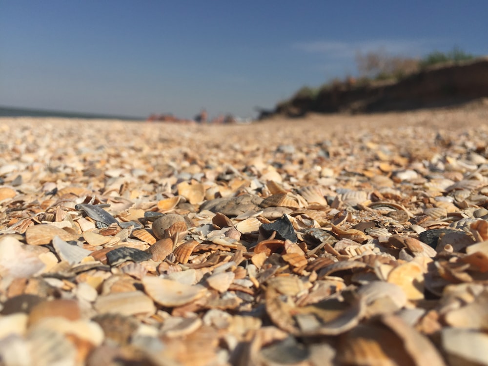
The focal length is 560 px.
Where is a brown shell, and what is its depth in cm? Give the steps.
Pixel: (45, 234)
Edge pixels: (25, 234), (71, 234)
Size in the image = 71 − 25 = 46 px
True size ≈ 2.4 cm
Depth = focal length × true size ÷ size in the image = 560 × 2.4 ÷ 46 = 29.2 cm
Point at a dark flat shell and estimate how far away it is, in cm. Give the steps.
Pixel: (127, 255)
Edge pixels: (107, 256), (152, 254)
Size in the image = √((152 − 107)² + (256 − 254)²) = 45 px
True size ≈ 2.2 cm
Depth = focal length × true size ÷ size in the image = 560 × 2.2 ÷ 45 = 27.4 cm
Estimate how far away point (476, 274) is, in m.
0.24
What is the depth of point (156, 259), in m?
0.28
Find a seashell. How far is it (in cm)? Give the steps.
Pixel: (172, 291)
Edge pixels: (144, 287), (202, 295)
Size in the image = √((202 − 144)² + (295 − 287)²) = 59 px
True size ≈ 2.6 cm
Depth = focal length × true size ÷ size in the image = 560 × 2.6 ÷ 59 = 24.7 cm
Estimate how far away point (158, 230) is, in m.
0.32
